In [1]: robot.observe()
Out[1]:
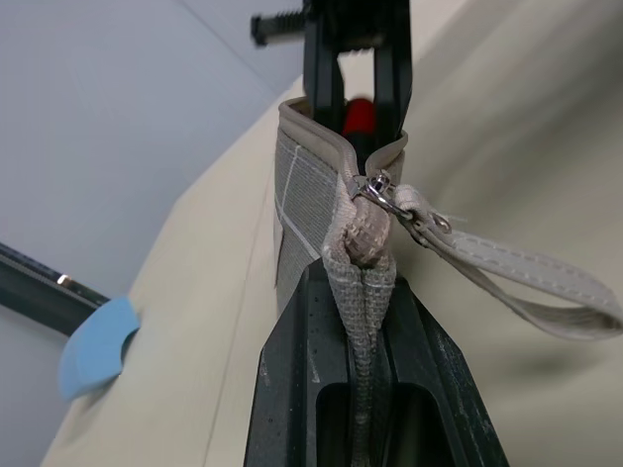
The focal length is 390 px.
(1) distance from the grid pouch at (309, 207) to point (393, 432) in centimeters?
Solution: approx. 8.9 centimetres
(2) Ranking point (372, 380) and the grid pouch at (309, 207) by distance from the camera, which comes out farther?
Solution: the grid pouch at (309, 207)
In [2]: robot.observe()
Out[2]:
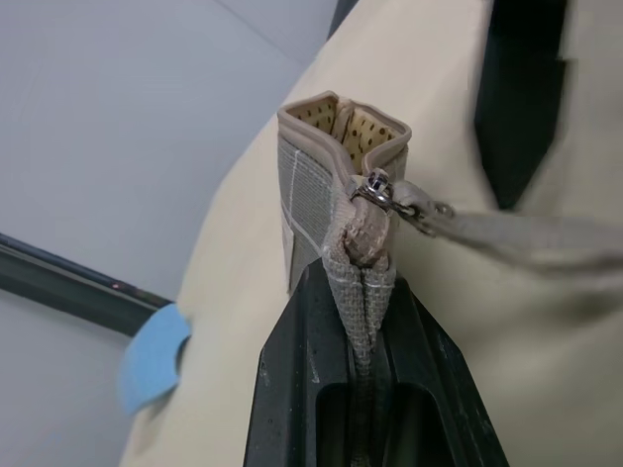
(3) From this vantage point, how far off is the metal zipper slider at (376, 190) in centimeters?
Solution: approx. 8.0 centimetres
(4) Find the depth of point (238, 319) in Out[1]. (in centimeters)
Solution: approx. 32.9 centimetres
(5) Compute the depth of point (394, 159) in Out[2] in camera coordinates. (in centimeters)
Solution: approx. 12.1 centimetres
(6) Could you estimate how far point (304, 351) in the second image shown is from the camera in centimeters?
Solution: approx. 6.2 centimetres
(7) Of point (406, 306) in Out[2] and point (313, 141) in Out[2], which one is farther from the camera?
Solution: point (313, 141) in Out[2]
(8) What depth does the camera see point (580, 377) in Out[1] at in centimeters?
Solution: approx. 11.8 centimetres
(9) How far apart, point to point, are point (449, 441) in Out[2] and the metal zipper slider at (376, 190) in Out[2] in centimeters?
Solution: approx. 4.7 centimetres
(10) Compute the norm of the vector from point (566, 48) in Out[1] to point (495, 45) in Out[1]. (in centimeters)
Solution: approx. 6.6 centimetres
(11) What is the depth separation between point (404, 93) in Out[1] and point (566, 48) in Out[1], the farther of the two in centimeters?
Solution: approx. 5.9 centimetres
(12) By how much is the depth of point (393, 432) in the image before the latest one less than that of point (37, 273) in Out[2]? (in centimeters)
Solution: 65.9 centimetres
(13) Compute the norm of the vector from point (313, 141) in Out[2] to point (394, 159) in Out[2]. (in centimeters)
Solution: approx. 2.6 centimetres
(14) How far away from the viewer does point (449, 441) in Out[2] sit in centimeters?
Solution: approx. 5.3 centimetres
